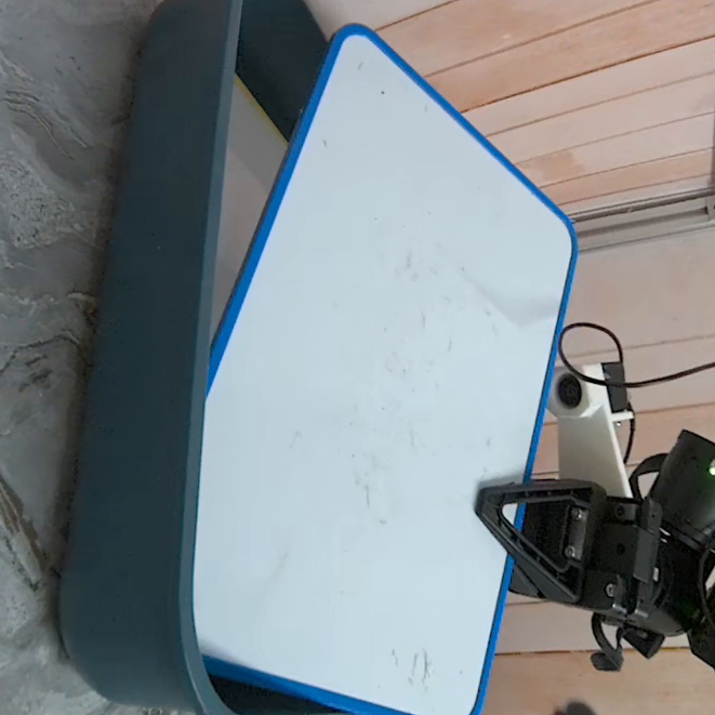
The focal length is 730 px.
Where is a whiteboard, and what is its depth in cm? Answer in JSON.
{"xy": [383, 343], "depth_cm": 36.2}
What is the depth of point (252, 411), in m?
0.307
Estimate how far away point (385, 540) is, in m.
0.348
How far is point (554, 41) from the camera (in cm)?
56.5
